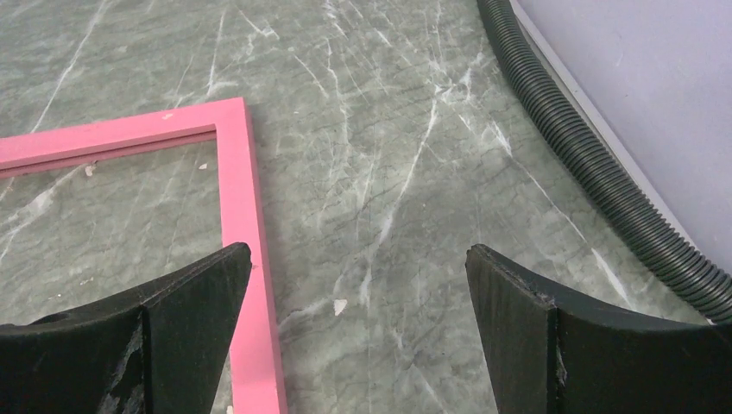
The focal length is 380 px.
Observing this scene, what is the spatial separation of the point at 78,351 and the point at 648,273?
265mm

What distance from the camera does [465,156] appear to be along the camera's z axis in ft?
0.849

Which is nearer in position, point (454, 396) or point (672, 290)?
point (454, 396)

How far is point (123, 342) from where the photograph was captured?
0.074 m

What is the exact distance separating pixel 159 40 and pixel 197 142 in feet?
0.408

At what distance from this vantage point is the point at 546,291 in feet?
0.303

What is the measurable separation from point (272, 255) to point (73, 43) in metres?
0.267

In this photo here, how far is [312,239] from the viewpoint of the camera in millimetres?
228

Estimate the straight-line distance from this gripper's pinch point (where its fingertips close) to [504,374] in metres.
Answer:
0.068

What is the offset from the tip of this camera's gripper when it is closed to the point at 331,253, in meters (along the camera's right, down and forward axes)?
(-0.019, 0.010, 0.075)

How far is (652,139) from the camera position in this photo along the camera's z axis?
0.270 meters

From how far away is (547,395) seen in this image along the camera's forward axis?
0.267ft

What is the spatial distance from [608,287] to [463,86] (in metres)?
0.172

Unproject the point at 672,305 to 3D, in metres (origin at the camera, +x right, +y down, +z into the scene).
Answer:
(0.171, 0.057, 0.211)

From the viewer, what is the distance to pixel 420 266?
221 mm

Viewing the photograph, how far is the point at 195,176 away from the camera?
249mm

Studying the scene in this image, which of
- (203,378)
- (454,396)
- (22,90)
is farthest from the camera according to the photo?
(22,90)

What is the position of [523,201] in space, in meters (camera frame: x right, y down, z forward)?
(0.098, -0.003, 0.242)

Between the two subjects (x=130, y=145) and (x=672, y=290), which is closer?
(x=672, y=290)

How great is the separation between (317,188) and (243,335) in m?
0.101

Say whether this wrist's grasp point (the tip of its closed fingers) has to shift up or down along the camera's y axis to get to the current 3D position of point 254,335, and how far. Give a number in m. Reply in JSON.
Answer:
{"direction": "down", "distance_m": 0.045}

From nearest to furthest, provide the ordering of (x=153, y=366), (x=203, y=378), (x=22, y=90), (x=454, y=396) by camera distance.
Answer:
1. (x=153, y=366)
2. (x=203, y=378)
3. (x=454, y=396)
4. (x=22, y=90)

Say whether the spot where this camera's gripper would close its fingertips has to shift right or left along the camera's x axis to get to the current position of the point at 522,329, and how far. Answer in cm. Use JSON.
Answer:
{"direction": "right", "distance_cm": 4.4}

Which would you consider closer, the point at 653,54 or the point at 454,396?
the point at 454,396

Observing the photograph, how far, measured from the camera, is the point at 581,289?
21.5 cm

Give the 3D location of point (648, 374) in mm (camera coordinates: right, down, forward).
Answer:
(39, 24, 53)

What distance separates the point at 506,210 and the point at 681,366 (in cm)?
19.7
